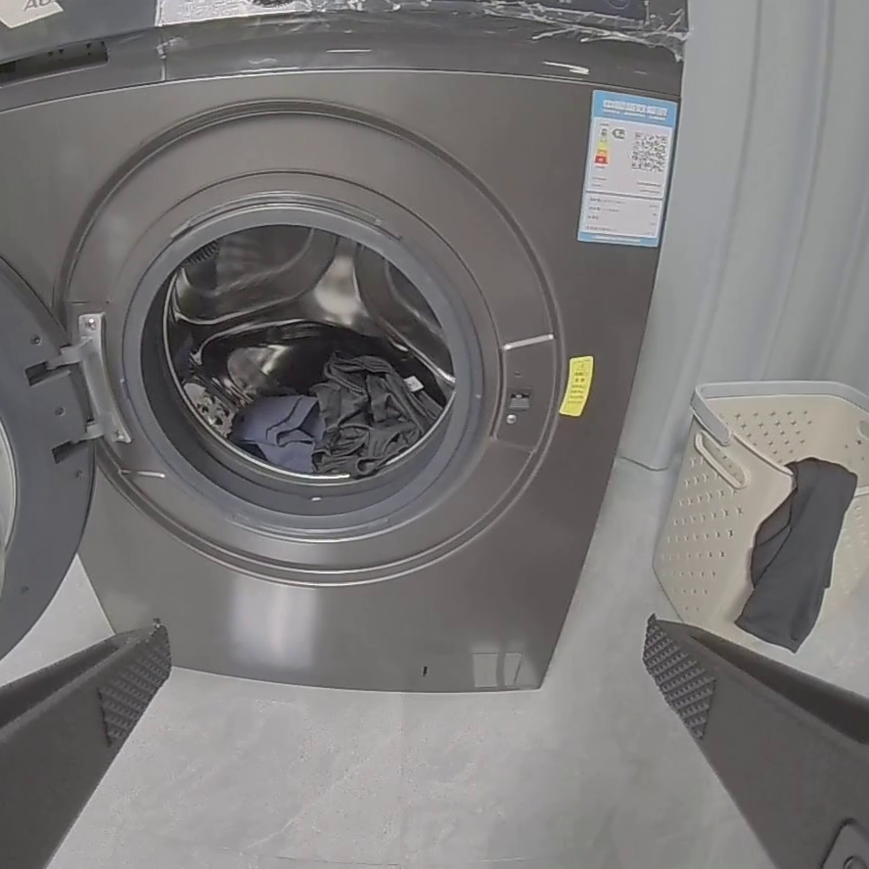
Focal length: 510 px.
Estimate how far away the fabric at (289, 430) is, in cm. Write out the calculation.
Physical size ≈ 10.7 cm
Edge pixels: (237, 417), (319, 438)
Size in the image = √((319 - 237)² + (438 - 417)²) = 85 px
Depth = focal length · physical size / size in the image = 510 · 10.7 / 85 = 64.2 cm
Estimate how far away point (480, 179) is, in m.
0.346
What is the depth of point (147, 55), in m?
0.307
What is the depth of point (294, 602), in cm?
53.6
